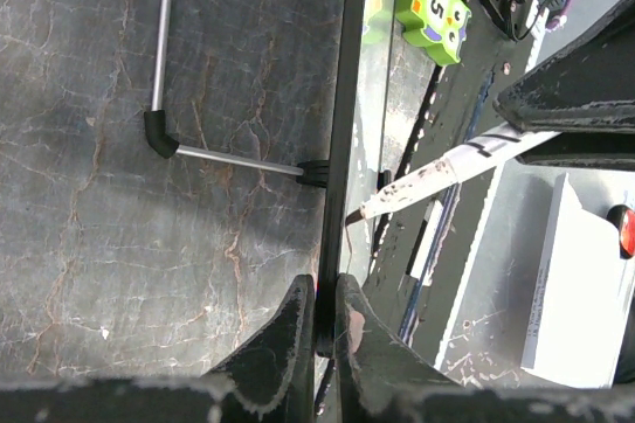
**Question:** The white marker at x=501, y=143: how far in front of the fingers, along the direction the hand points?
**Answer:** 1.0 inches

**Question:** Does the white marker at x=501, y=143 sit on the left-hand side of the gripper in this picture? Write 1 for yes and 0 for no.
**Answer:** 0

